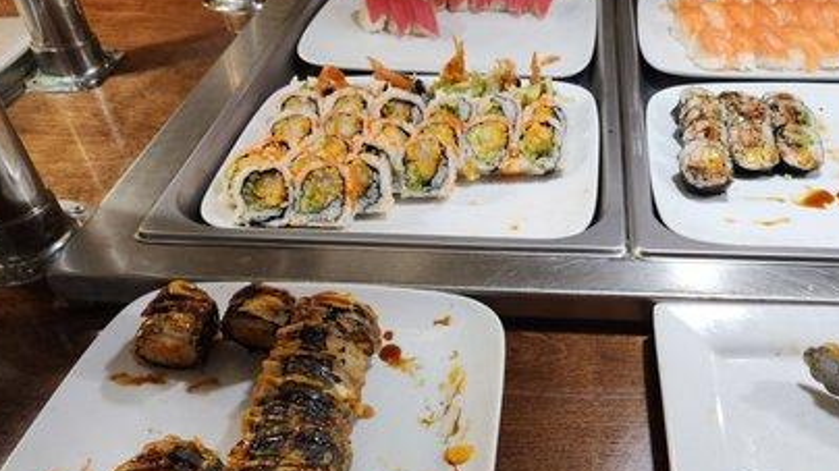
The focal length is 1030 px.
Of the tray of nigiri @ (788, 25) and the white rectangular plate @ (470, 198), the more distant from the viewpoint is the tray of nigiri.
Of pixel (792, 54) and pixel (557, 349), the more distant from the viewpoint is pixel (792, 54).
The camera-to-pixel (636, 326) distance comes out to 26 in.
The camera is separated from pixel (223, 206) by 28 in.
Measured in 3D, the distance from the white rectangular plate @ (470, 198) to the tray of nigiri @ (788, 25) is 15 in.
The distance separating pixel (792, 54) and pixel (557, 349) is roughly 16 in.
